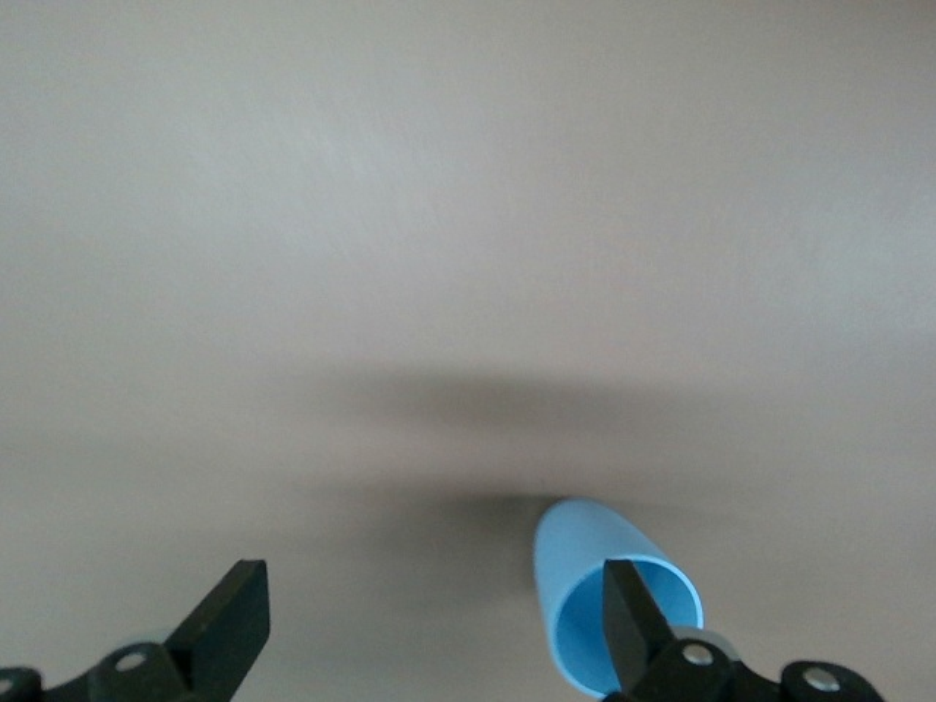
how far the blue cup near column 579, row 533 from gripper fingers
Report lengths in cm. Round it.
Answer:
About 18 cm.
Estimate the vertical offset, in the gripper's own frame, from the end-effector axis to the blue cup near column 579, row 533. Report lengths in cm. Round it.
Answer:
5 cm down.
